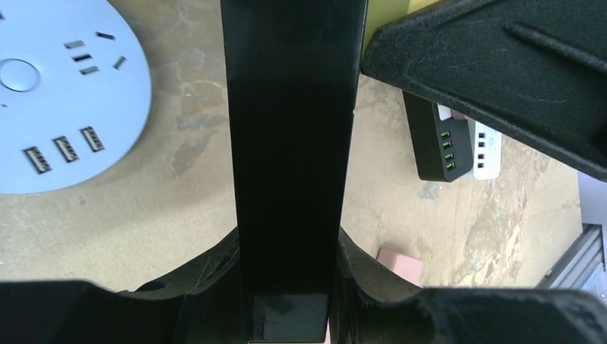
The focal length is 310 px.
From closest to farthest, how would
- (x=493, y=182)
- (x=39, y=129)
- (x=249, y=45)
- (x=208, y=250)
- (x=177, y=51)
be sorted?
1. (x=249, y=45)
2. (x=208, y=250)
3. (x=39, y=129)
4. (x=177, y=51)
5. (x=493, y=182)

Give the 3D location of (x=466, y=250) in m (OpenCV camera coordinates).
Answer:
(0.192, 0.091, 0.371)

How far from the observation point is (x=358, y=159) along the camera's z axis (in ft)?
0.908

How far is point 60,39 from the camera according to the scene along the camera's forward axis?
14.4 centimetres

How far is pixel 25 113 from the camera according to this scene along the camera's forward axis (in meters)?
0.140

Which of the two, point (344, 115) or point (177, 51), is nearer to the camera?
point (344, 115)

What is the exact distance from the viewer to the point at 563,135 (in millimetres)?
88

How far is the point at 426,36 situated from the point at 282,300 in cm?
9.5

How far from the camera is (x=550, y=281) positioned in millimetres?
488

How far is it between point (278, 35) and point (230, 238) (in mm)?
74

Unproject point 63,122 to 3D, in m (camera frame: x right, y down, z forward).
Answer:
(-0.118, -0.025, 0.147)

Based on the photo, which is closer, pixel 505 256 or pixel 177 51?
pixel 177 51

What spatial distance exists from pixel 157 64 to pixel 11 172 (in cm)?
9.4

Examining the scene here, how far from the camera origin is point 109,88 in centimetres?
15.5

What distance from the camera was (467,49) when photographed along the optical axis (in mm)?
81

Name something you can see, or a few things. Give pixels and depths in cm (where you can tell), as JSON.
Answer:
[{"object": "yellow plug", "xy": [419, 4]}, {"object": "round hub", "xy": [57, 93], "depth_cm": 14.5}, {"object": "black socket strip", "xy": [293, 165], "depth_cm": 8.6}]

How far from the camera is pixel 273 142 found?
0.273 feet

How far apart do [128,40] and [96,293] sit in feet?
0.530
